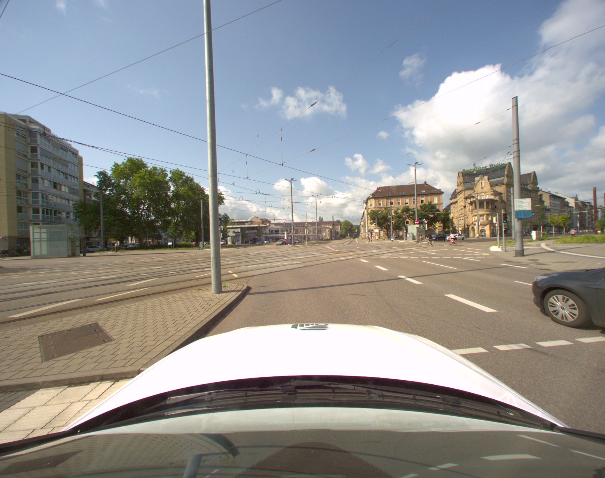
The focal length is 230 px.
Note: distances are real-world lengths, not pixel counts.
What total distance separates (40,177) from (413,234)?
8138cm

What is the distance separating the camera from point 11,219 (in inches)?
1444

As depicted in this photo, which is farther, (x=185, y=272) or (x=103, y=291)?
(x=185, y=272)

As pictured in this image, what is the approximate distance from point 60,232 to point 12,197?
1763 centimetres

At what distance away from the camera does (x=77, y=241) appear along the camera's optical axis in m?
31.6

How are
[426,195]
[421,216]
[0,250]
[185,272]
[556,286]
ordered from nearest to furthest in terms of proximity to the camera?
[556,286], [185,272], [0,250], [421,216], [426,195]

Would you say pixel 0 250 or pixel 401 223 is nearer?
pixel 0 250

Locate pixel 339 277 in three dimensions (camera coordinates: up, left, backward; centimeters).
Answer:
(-155, -129, -898)

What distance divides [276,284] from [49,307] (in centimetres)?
579

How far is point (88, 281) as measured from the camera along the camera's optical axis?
9527 millimetres

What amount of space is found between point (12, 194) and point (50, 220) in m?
6.93

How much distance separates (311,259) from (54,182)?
58.0 metres

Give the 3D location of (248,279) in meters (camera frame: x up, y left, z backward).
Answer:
(-1.59, 2.26, -8.79)

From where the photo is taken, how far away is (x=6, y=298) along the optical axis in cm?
676

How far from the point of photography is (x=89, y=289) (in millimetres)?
7767

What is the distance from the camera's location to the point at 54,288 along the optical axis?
8189 mm

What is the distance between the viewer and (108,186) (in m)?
48.2

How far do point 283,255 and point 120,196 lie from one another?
153ft

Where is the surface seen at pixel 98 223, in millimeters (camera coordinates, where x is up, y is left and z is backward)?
(2656, 40320, -43779)

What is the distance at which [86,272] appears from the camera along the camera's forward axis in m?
12.8

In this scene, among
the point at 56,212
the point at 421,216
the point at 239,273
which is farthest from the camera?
the point at 421,216

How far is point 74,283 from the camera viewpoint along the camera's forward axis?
9.22m
